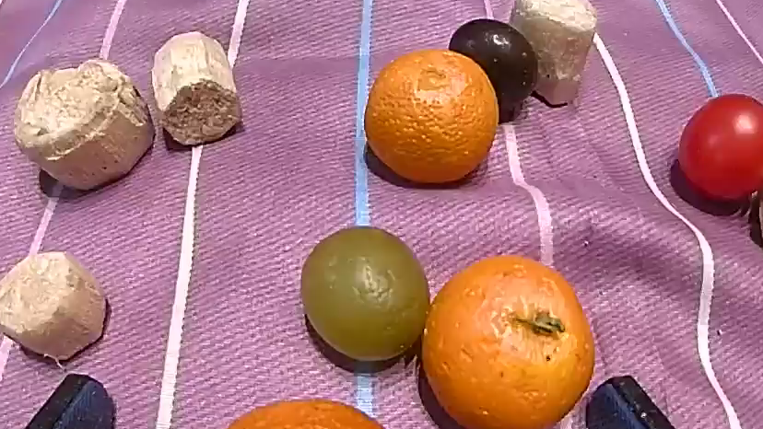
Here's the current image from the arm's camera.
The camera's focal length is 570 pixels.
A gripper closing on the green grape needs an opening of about 25 mm.
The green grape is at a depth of 106 mm.
